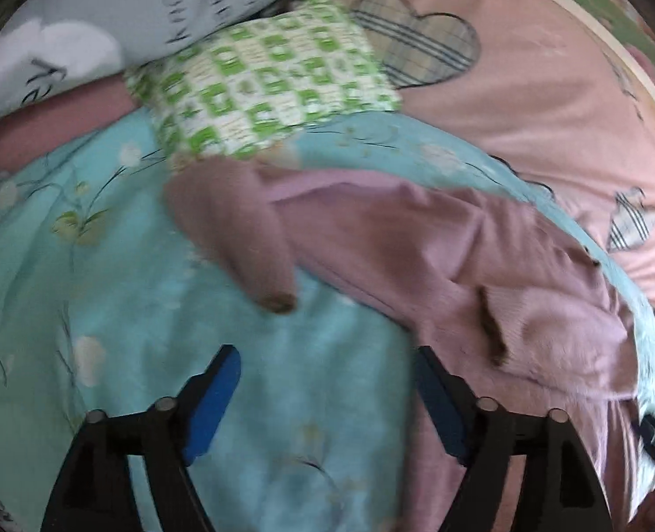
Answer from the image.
Give the pixel coordinates of the light blue floral quilt. Return JSON.
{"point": [111, 288]}

Point to a folded green-and-white checked cloth, then give the depth in centimetres. Return JSON.
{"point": [266, 81], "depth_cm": 26.9}

Which is farther away in this picture, the mauve-pink long-sleeved garment at (x=443, y=262) or point (x=482, y=161)? Return JSON.
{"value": "point (x=482, y=161)"}

